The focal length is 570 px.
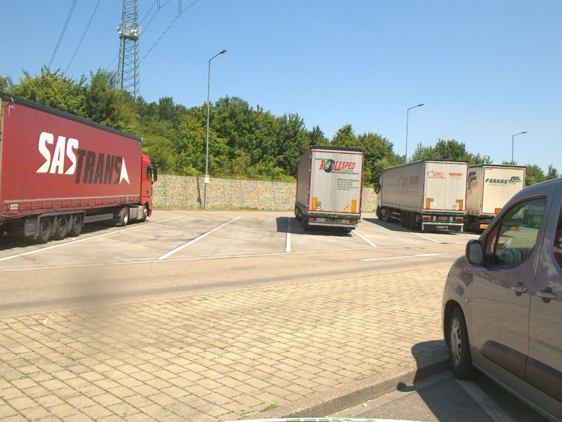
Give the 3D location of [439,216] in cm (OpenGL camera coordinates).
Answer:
(908, -31, -3213)

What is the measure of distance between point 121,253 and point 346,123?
56.3 meters

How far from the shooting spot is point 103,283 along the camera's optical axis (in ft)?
35.0

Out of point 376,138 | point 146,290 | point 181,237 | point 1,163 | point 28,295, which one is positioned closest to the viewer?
point 28,295

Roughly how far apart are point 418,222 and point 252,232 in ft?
40.9

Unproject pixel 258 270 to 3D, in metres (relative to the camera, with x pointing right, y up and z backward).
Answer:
(-0.51, -1.30, -12.99)

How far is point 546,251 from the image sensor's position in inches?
147

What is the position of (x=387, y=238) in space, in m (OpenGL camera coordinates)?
(5.02, -1.23, -26.70)

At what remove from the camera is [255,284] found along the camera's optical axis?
34.8 feet

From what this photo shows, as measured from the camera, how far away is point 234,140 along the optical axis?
183ft

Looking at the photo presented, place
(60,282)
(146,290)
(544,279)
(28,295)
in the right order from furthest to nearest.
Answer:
1. (60,282)
2. (146,290)
3. (28,295)
4. (544,279)

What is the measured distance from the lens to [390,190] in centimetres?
4190

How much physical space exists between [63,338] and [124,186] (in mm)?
20390

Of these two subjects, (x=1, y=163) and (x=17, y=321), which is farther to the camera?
(x=1, y=163)

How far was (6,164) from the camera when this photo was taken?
1518cm

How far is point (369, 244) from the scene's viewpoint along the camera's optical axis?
75.1 ft

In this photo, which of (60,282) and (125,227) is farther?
(125,227)

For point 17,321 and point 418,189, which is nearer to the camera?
point 17,321

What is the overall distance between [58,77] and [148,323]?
41916 mm

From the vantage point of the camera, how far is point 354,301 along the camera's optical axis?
8.36 m

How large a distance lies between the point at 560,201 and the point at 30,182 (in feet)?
51.5

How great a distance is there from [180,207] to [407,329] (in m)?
41.5

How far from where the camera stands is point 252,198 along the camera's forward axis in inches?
2072
